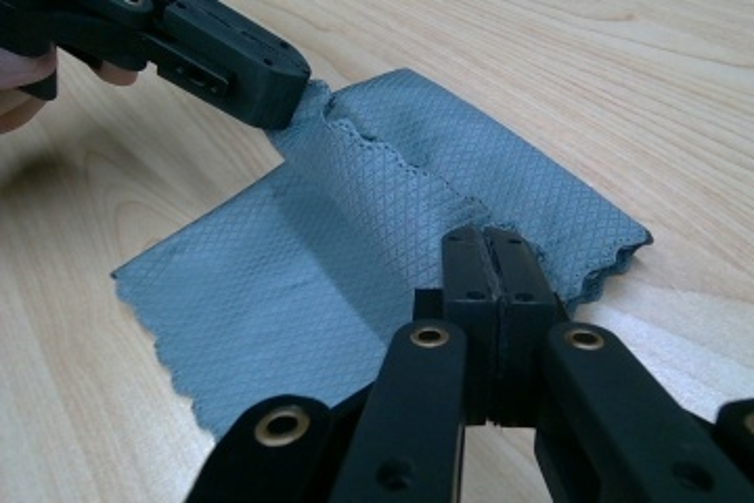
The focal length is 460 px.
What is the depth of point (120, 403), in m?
0.142
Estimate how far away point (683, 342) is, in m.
0.129
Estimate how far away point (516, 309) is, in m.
0.075
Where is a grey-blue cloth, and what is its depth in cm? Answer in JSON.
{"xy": [269, 296], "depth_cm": 15.5}
